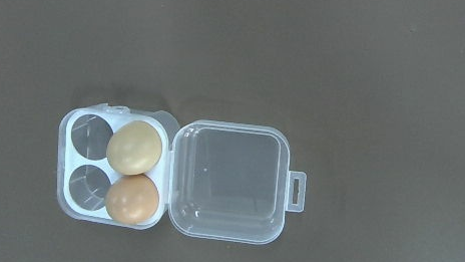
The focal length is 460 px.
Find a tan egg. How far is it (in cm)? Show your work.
Location: (134, 148)
Endpoints: (117, 132), (152, 166)
Size in pixels = √((152 - 117)² + (166 - 132)²) = 49 px
Real size ≈ 4.1 cm
Distance from the camera = focal length · real size / size in pixels = 460 · 4.1 / 49 = 38.5 cm
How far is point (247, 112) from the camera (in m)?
0.419
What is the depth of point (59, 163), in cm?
41.6
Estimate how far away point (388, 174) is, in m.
0.405
